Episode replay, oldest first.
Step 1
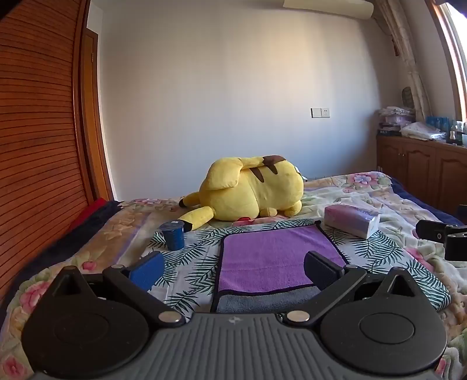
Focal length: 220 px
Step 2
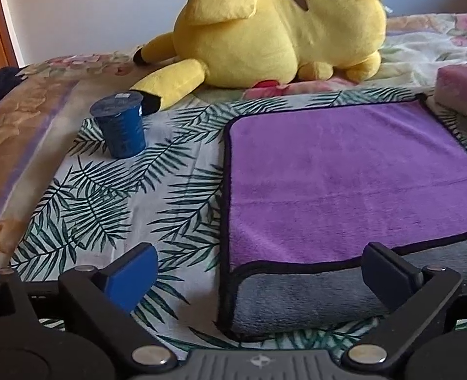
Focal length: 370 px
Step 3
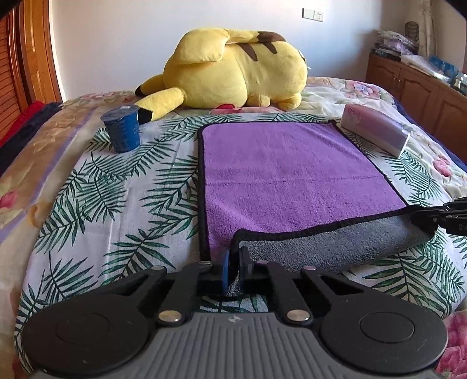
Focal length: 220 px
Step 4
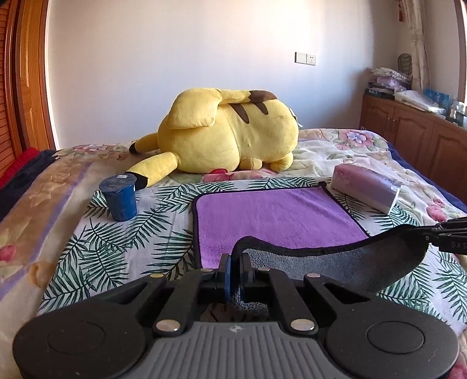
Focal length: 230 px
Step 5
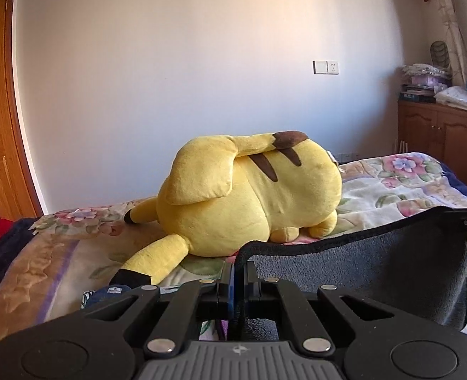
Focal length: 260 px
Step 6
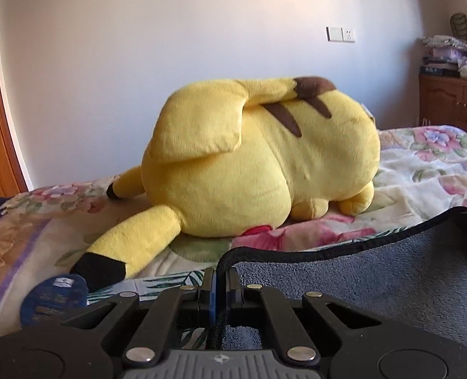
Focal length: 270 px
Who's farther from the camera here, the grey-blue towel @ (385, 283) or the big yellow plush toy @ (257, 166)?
The big yellow plush toy
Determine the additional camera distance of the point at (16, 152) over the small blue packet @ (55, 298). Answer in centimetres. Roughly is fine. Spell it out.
One hundred one centimetres
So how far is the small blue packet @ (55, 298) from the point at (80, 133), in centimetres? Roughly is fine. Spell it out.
One hundred thirty-three centimetres
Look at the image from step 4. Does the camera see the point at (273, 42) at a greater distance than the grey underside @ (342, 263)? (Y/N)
Y
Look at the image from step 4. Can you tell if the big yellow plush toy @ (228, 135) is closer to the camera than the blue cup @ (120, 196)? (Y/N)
N
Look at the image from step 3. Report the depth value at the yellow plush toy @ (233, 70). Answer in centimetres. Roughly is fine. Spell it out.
Forty-four centimetres
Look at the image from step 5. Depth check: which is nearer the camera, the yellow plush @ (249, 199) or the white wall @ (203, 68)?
The yellow plush
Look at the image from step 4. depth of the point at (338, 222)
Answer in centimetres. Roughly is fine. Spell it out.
Thirty-five centimetres
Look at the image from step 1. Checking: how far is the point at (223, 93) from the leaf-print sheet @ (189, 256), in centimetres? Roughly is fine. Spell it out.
One hundred forty-two centimetres
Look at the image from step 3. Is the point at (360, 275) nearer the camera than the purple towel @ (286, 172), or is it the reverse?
The point at (360, 275)
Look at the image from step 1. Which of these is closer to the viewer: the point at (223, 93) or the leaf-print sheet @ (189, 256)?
The leaf-print sheet @ (189, 256)
